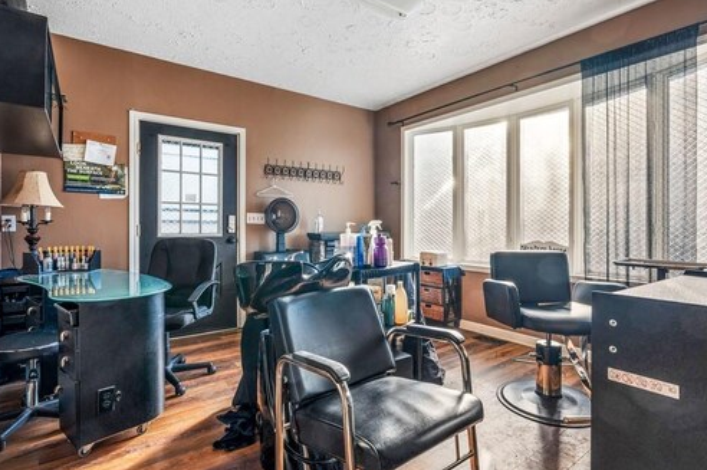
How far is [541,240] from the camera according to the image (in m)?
3.67

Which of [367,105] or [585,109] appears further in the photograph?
[367,105]

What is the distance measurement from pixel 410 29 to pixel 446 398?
2794mm

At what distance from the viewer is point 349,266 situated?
1.76 meters

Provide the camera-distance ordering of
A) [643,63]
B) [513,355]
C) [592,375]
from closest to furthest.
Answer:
1. [592,375]
2. [643,63]
3. [513,355]

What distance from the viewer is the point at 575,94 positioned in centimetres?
343

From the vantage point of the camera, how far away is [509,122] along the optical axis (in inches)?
156

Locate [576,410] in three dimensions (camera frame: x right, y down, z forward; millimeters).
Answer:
(1288, 1012, 2333)

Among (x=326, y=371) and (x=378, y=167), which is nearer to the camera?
(x=326, y=371)

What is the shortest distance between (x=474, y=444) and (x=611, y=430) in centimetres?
69

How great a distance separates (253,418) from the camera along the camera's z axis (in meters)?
2.13

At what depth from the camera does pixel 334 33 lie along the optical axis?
3231 mm

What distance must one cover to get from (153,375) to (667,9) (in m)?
3.90

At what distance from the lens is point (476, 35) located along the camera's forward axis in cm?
327

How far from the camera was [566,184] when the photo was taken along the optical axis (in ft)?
11.5

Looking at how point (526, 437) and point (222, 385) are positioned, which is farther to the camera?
point (222, 385)

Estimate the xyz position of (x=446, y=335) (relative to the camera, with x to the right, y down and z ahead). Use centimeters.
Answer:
(36, 39, 158)

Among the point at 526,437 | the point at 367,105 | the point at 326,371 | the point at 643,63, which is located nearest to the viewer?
the point at 326,371

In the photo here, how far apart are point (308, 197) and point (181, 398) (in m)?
2.60

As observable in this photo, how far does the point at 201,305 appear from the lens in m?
2.91

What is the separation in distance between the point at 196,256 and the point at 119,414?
1.33 m

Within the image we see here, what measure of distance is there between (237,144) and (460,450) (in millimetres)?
3443

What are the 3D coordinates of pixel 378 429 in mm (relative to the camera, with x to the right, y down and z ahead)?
(78, 600, 1245)
